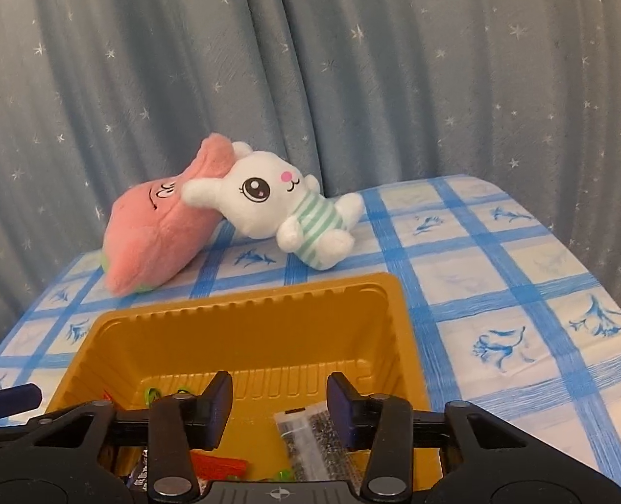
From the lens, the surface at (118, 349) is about 29.4 centimeters away.
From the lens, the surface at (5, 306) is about 80.2 centimeters away.
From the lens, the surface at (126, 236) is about 39.7 centimeters away.
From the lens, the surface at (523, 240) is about 38.9 centimeters away.
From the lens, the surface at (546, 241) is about 37.5 centimeters away.
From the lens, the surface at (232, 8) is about 45.4 centimeters away.
